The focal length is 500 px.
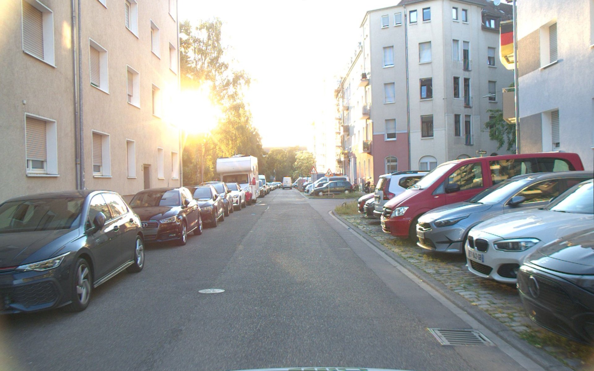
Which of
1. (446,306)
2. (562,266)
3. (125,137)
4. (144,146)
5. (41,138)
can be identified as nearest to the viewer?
(562,266)

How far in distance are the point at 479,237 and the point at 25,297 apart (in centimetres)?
581

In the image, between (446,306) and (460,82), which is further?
(460,82)

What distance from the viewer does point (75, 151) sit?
15913mm

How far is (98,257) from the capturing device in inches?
260

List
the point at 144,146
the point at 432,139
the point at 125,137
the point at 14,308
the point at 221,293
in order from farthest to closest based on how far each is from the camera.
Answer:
1. the point at 432,139
2. the point at 144,146
3. the point at 125,137
4. the point at 221,293
5. the point at 14,308

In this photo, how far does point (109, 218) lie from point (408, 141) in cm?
4420

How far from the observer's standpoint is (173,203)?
12.7m

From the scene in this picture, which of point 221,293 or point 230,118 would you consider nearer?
point 221,293

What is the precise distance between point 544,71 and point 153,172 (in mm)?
17998

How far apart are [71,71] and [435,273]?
43.1 feet

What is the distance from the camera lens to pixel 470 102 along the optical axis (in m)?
49.1

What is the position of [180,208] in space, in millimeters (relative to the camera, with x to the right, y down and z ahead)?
(-3008, 615, 12358)

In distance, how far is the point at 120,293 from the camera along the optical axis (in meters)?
6.84

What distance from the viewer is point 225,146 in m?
47.3

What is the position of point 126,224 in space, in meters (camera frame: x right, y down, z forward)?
(-2.79, 0.64, 7.98)

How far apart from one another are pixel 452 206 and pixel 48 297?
7.15m

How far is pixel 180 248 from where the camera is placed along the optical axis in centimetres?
1143

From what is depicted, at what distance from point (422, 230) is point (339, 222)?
788cm

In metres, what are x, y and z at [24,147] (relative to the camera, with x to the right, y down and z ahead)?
(-7.14, -0.87, 12.85)

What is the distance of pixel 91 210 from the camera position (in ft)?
23.0

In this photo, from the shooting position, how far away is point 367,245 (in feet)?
38.6

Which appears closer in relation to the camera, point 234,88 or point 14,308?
point 14,308
